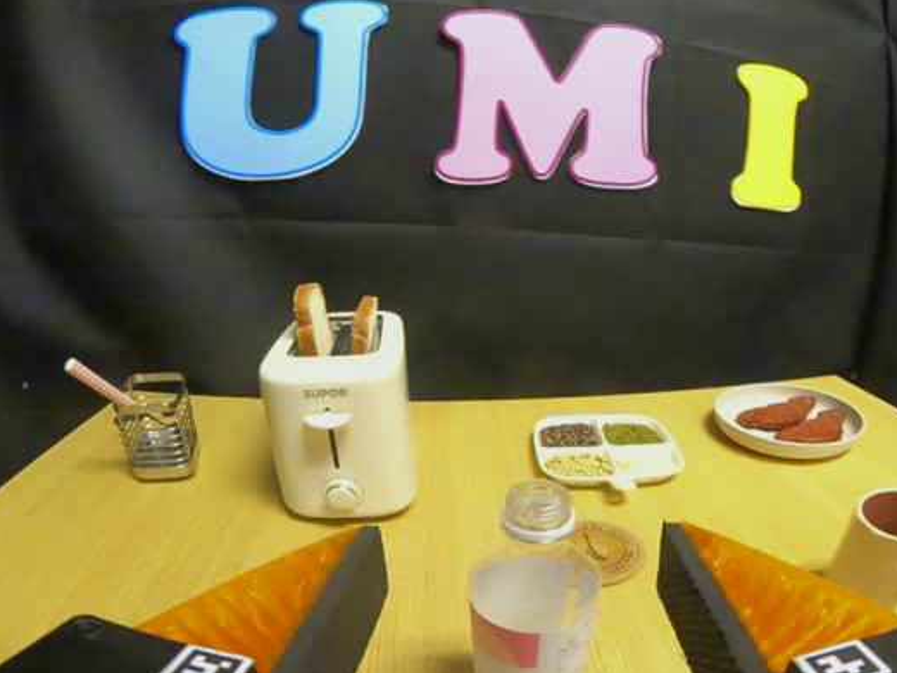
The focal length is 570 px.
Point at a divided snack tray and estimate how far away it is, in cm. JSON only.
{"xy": [608, 449], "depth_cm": 60.3}
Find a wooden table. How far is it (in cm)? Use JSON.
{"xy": [106, 540], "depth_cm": 34.8}
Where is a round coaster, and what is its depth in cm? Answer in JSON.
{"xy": [611, 553], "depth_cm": 41.3}
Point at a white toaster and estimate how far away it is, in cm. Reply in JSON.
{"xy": [340, 437], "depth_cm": 43.5}
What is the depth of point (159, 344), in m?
0.699
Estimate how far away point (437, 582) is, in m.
0.376
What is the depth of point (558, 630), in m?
0.203
